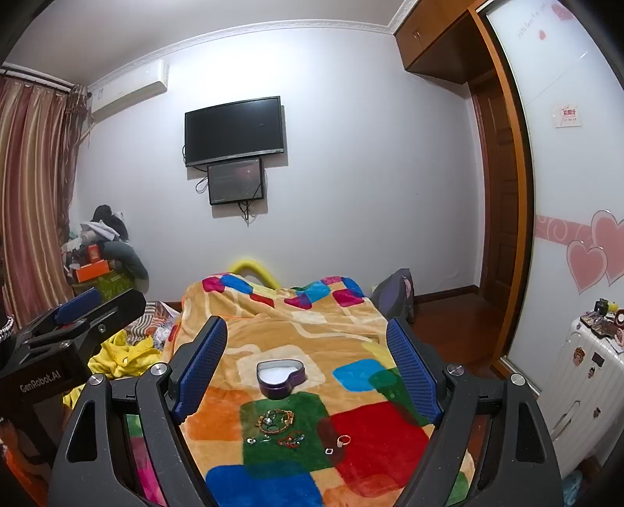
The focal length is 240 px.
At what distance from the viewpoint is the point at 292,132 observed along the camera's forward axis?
1.553 m

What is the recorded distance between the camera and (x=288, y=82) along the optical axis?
1452 millimetres

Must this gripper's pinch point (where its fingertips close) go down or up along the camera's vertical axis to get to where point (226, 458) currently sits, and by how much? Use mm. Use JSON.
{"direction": "down", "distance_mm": 250}

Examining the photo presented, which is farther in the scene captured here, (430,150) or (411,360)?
(430,150)

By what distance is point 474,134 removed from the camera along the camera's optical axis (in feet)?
5.101

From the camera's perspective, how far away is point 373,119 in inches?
60.91

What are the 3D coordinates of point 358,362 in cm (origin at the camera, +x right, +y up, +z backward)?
(11.6, -22.6, -47.9)

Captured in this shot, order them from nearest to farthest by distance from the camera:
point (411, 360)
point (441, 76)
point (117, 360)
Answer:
point (411, 360), point (117, 360), point (441, 76)

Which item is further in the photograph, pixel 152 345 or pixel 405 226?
pixel 405 226

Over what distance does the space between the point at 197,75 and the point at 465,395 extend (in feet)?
7.246

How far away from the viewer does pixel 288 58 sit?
1396 millimetres

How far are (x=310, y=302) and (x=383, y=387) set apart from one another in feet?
2.101

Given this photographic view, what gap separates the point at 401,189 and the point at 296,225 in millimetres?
846

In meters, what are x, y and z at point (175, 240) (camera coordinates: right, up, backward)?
(-1.000, 0.140, -1.683)

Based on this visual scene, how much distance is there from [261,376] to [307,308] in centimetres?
57.5

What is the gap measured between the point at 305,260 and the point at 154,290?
1320 millimetres

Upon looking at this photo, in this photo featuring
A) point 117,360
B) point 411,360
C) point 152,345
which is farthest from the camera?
point 152,345

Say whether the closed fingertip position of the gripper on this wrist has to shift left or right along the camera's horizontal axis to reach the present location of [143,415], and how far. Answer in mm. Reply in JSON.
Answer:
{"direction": "left", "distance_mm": 55}

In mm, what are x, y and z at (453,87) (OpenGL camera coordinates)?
(1356, 1551, -1466)

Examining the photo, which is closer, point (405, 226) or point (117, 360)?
point (117, 360)

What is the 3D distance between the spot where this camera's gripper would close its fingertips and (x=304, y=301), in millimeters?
907

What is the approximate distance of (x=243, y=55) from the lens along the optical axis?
136.6 centimetres

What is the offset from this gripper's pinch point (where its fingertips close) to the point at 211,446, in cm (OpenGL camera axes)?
(-14.1, -24.5, -13.0)

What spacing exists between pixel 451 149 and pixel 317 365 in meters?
2.011

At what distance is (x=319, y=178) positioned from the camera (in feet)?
5.379

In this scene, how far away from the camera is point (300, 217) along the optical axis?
1.699 m

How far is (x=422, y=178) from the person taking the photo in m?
1.666
